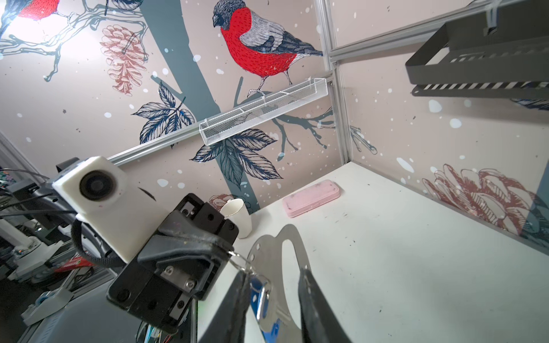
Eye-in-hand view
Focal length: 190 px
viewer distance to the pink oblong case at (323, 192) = 0.699 metres
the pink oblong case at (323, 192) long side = 0.205 metres
